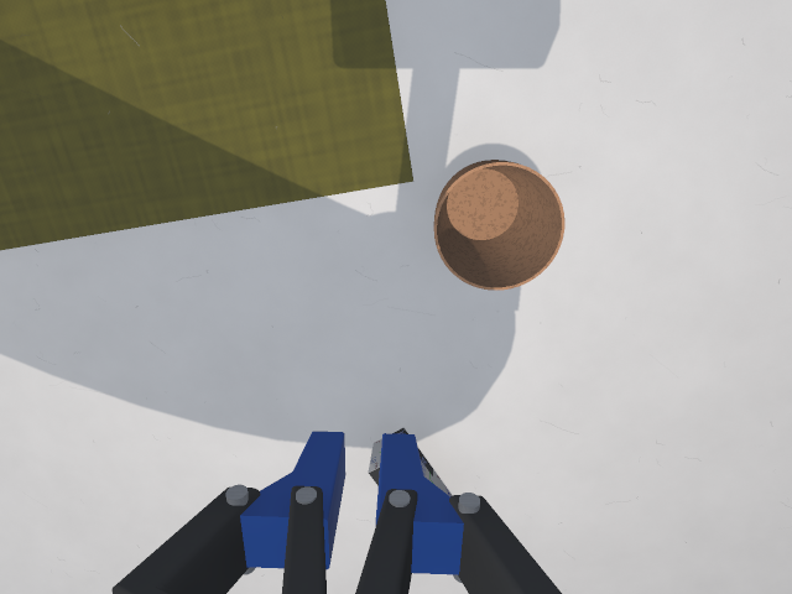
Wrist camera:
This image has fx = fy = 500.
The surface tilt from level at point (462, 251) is 83 degrees.
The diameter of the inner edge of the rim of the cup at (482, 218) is 6cm.
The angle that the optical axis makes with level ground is 71 degrees.
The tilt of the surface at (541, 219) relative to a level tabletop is 86 degrees.
